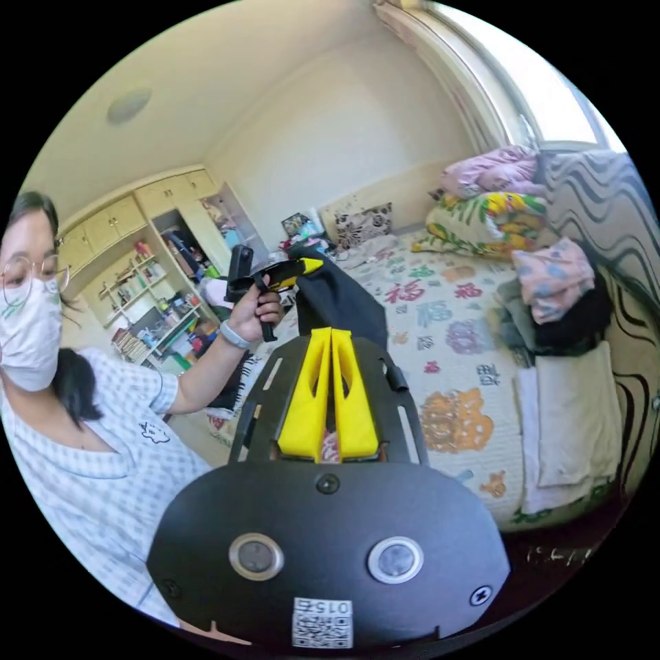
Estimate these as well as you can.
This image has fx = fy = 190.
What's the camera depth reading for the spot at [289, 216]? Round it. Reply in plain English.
2.4 m.
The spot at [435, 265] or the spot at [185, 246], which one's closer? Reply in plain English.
The spot at [435, 265] is in front.
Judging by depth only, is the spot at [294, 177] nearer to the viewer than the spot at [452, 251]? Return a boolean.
false
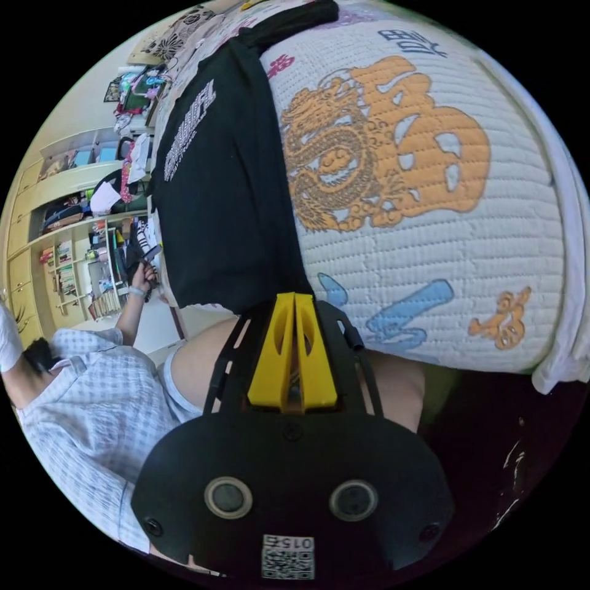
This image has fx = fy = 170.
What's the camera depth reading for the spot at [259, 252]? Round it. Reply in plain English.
0.2 m.
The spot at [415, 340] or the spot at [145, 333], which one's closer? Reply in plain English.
The spot at [415, 340] is in front.
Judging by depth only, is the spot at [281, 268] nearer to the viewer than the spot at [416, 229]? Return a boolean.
false
